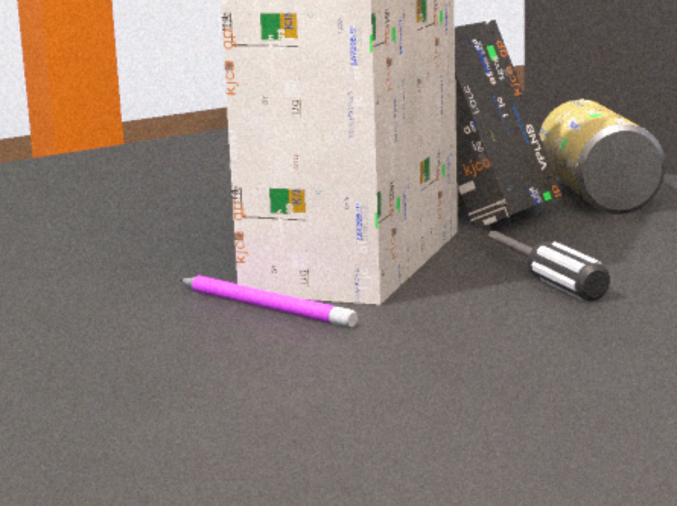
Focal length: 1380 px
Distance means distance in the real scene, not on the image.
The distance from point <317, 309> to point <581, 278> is 15.1 cm.
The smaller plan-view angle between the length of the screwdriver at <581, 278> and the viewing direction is 21°.
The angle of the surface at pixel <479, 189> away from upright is 0°.
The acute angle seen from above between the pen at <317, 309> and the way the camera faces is 48°.
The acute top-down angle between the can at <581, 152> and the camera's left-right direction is 84°.
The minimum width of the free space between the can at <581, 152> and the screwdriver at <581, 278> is 11.2 cm.
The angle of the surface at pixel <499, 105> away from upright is 25°.
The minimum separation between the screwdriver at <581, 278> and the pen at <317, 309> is 12.4 cm.
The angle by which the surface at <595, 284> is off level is 89°.
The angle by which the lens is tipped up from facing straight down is 75°.
